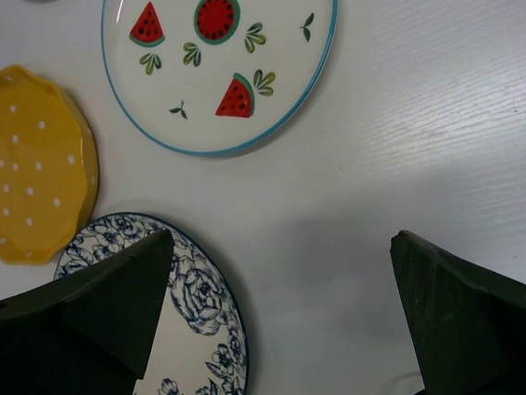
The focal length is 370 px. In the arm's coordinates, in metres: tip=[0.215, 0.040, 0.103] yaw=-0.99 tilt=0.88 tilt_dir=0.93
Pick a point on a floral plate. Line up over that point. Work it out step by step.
Floral plate: at (198, 366)
Spot straight below the gripper: (348, 207)
Gap right in the image ≈ -0.129 m
Gap up in the image ≈ -0.139 m
Image right, in the arm's axes = (cos(yaw), sin(yaw)) = (cos(-0.99), sin(-0.99)) = (0.549, -0.836)
Image up, in the arm's axes = (-sin(yaw), cos(yaw)) = (0.836, 0.549)
Move = gap right * image right + gap up * image up = -0.129 * (0.549, -0.836) + (-0.139) * (0.836, 0.549) = (-0.187, 0.032) m
New position = tip + move = (0.215, 0.040) + (-0.187, 0.032) = (0.028, 0.072) m
Length of the move = sqrt((-0.187)^2 + 0.032^2) = 0.190 m
Lined up to begin with (within 0.02 m)? 0.190 >= 0.02, so no
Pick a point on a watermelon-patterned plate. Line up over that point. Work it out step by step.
Watermelon-patterned plate: at (216, 45)
Spot straight below the gripper: (348, 207)
Gap right in the image ≈ -0.102 m
Gap up in the image ≈ 0.125 m
Image right, in the arm's axes = (cos(yaw), sin(yaw)) = (cos(-0.99), sin(-0.99)) = (0.549, -0.836)
Image up, in the arm's axes = (-sin(yaw), cos(yaw)) = (0.836, 0.549)
Move = gap right * image right + gap up * image up = -0.102 * (0.549, -0.836) + 0.125 * (0.836, 0.549) = (0.049, 0.154) m
New position = tip + move = (0.215, 0.040) + (0.049, 0.154) = (0.264, 0.194) m
Length of the move = sqrt(0.049^2 + 0.154^2) = 0.162 m
Lined up to begin with (within 0.02 m)? 0.162 >= 0.02, so no
